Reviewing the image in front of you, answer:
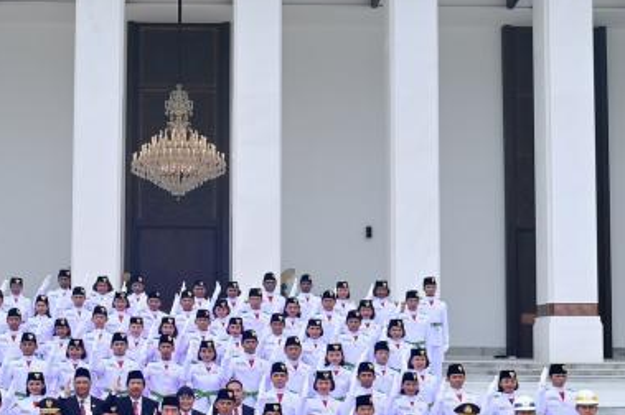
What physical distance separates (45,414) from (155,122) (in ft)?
45.2

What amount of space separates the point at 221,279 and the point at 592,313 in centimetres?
660

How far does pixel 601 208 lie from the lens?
25.0 metres

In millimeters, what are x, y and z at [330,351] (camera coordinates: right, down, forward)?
(165, 1344, 13089)

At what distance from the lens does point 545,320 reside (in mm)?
20149

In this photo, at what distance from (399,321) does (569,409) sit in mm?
2562

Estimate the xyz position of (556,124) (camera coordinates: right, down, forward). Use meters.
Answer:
(3.45, -1.18, 20.26)

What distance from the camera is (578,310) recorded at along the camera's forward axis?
1995 centimetres

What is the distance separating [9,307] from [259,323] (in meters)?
2.93

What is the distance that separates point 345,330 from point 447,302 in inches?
373

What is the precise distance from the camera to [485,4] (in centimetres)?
2417

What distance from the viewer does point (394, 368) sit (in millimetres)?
13267

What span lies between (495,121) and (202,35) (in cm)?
535

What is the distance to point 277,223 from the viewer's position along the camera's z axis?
19831mm

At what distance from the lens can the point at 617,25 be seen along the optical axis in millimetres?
25190

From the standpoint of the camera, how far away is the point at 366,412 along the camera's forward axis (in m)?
10.9

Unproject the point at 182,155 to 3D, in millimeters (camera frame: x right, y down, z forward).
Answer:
(-1916, -766, 20484)

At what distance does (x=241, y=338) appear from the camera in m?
13.6
